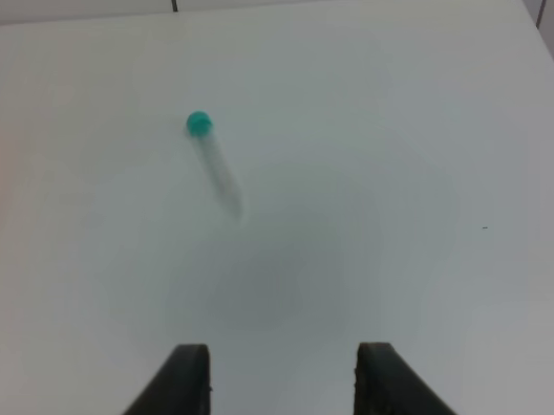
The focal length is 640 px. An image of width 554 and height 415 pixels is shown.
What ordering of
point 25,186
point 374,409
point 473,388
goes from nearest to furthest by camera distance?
point 374,409, point 473,388, point 25,186

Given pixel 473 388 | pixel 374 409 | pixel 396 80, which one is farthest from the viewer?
pixel 396 80

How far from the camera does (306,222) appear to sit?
1.618ft

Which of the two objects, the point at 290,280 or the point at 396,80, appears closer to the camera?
the point at 290,280

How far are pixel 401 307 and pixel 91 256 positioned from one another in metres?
0.229

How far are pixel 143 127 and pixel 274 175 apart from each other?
0.134m

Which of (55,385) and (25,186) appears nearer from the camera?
(55,385)

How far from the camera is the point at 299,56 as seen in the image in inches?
25.16

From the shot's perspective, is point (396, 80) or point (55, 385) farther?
point (396, 80)

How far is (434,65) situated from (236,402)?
38.7cm

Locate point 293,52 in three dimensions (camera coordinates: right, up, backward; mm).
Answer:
(16, 154, -643)

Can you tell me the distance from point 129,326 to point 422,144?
28.6 centimetres

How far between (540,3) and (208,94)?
40.2 cm

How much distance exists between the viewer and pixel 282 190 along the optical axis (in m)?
0.517

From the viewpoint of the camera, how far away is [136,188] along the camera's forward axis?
522 mm

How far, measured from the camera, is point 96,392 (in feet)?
1.316

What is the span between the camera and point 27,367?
0.414m

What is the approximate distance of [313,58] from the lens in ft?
2.086

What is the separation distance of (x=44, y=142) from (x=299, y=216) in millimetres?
239

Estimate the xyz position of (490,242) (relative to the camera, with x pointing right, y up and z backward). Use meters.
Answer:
(0.157, -0.026, -0.477)

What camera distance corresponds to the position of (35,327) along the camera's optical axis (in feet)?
1.424

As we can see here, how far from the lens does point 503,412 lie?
0.389 m

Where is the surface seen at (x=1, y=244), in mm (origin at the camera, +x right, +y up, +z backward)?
(-209, -28, -483)
